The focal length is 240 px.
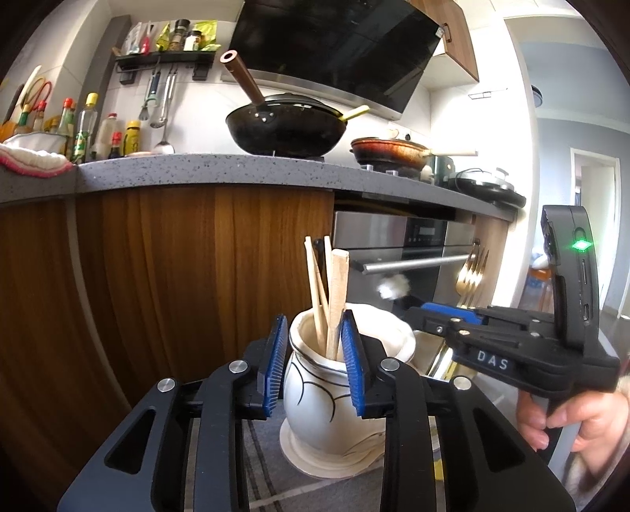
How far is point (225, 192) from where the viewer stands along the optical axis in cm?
35.0

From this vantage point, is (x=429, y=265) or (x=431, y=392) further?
(x=429, y=265)

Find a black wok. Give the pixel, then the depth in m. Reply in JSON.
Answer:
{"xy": [288, 126], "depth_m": 0.522}

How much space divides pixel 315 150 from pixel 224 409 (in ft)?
2.22

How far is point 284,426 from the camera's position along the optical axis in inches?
7.82

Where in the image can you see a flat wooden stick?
(339, 292)

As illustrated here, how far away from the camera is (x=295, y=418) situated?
142 mm

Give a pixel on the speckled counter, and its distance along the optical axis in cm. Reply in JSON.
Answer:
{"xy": [217, 169], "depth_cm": 30.9}

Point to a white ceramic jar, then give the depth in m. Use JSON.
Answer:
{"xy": [315, 402], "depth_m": 0.130}

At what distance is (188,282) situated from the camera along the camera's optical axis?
35.8 cm

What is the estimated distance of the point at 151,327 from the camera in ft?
1.12

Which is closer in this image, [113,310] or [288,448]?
[288,448]

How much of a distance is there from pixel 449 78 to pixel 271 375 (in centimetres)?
159.2

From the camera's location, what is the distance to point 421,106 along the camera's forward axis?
1175mm

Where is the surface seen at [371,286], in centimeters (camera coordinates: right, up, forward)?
(13.0, -6.1, 54.4)

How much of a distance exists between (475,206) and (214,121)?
3.209 ft

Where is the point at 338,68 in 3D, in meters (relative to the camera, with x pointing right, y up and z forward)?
(0.096, 0.805, 0.785)

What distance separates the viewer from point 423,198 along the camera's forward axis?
0.52 m

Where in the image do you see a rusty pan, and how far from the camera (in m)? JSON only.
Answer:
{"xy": [390, 152], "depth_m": 0.751}

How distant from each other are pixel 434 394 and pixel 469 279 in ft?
0.64

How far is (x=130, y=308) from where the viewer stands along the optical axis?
31.6 cm

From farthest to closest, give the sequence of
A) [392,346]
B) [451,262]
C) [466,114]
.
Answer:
1. [466,114]
2. [451,262]
3. [392,346]
